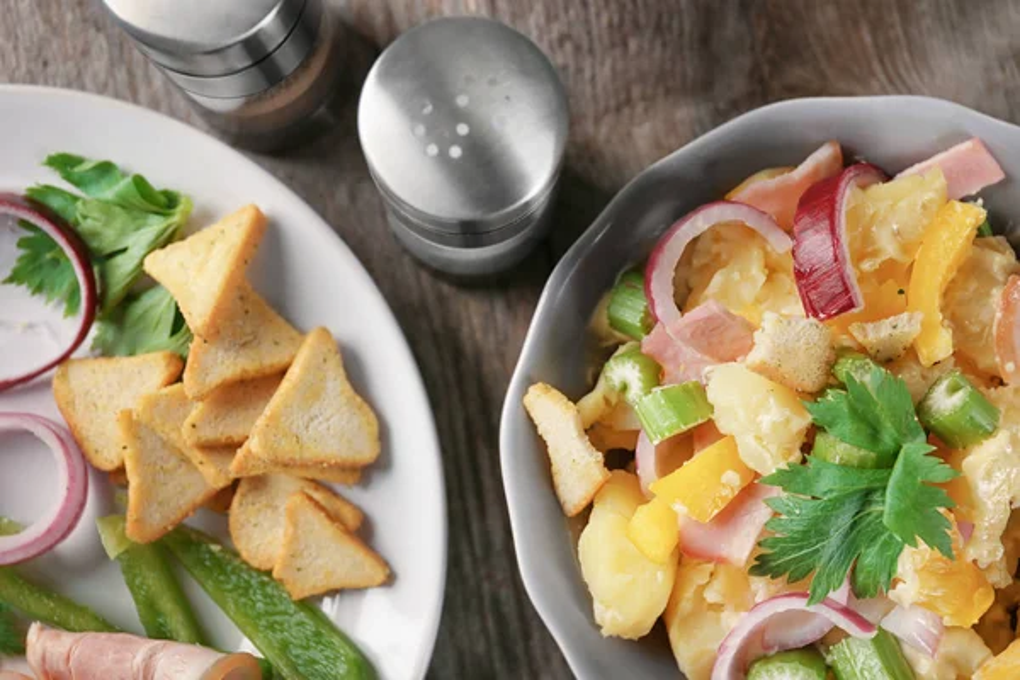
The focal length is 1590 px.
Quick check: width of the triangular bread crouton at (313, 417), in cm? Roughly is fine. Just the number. 3
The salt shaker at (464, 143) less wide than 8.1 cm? Yes.
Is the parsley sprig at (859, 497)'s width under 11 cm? Yes.
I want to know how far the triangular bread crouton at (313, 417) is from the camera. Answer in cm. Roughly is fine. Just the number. 36
